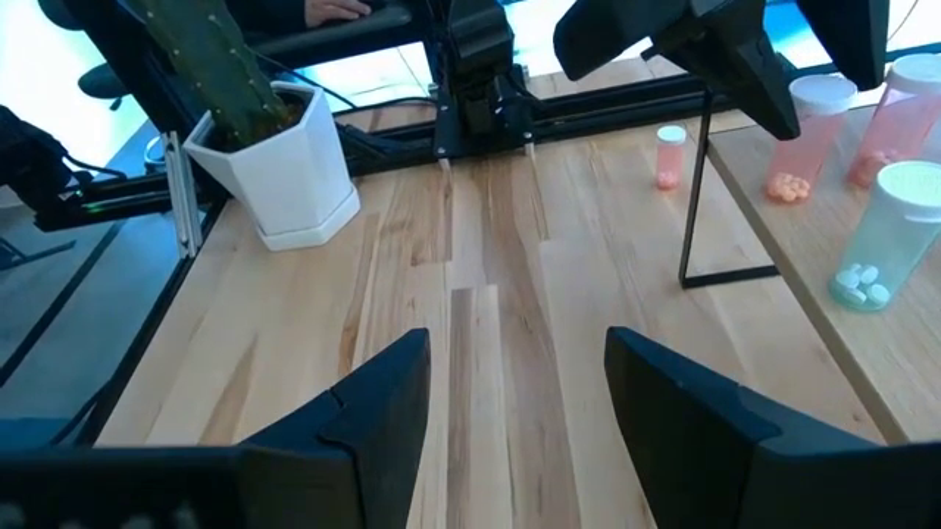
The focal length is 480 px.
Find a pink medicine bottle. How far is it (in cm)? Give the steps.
Position in the image: (821, 93)
Opposite edges: (773, 200), (829, 75)
Size in pixels = √((829 - 773)² + (200 - 75)²) = 137 px
True size ≈ 6.6 cm
Distance = focal length × true size / size in pixels = 480 × 6.6 / 137 = 23.1 cm
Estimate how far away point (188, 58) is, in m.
0.399
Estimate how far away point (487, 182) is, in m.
0.567
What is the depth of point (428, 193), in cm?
57.4
